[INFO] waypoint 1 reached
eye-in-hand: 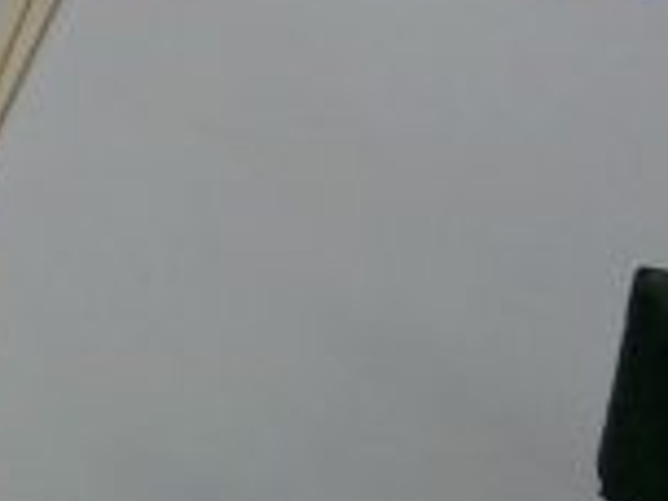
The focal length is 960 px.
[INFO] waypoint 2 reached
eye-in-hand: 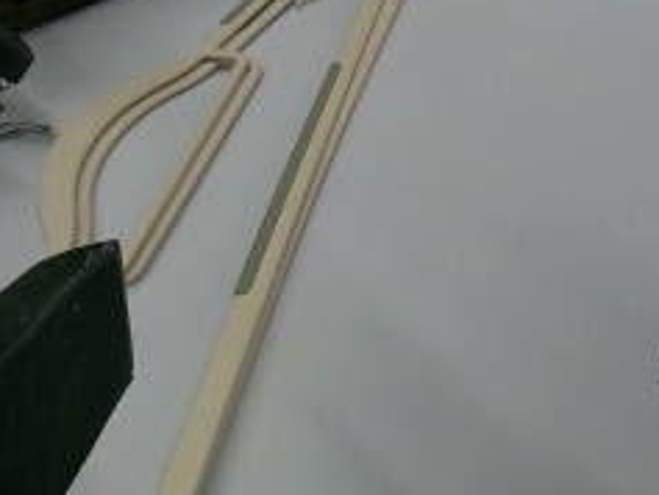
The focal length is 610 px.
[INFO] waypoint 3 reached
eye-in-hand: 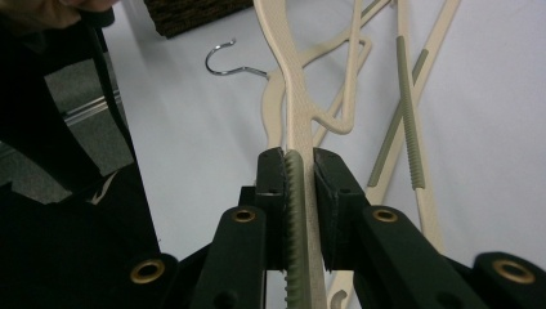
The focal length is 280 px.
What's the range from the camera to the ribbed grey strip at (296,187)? About 8.3 cm from the camera.
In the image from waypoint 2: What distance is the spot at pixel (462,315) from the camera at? Depth: 22.0 cm.
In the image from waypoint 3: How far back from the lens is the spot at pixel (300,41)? Close to 28.4 cm.
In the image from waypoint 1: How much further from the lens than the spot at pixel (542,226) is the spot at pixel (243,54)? The spot at pixel (243,54) is farther by 5.4 cm.
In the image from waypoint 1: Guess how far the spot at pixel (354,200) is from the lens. Close to 31.2 cm.
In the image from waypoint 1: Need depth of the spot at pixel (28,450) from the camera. Its depth is about 23.1 cm.
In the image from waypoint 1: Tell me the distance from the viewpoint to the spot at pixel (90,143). It's 31.9 cm away.
